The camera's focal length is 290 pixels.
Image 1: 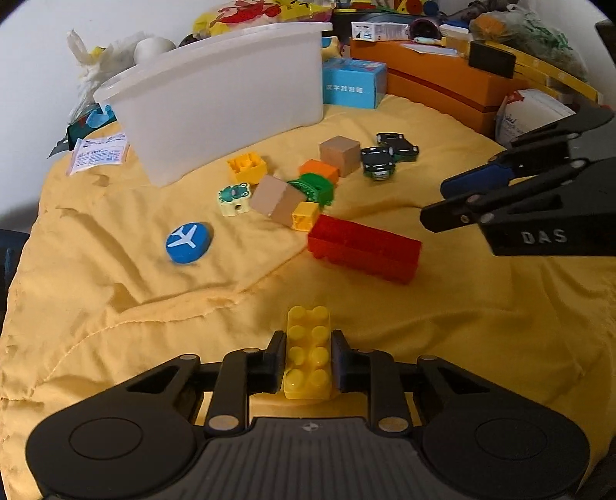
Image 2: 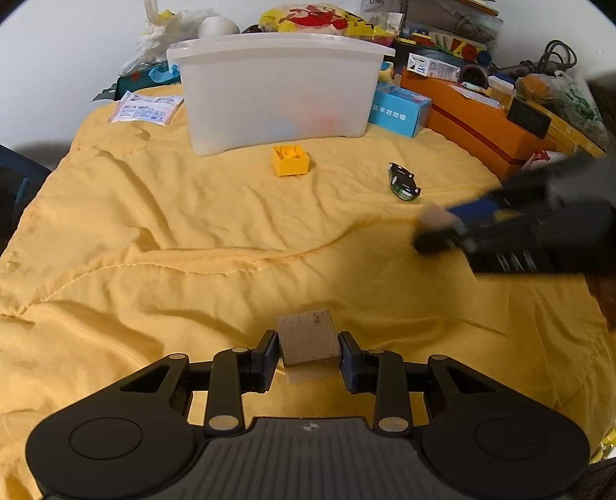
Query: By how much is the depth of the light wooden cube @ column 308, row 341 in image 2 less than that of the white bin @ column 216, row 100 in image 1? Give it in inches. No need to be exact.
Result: 5
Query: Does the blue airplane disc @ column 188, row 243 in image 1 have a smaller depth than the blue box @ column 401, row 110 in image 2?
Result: Yes
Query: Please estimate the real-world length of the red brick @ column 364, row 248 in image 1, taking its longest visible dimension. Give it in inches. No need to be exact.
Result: 3
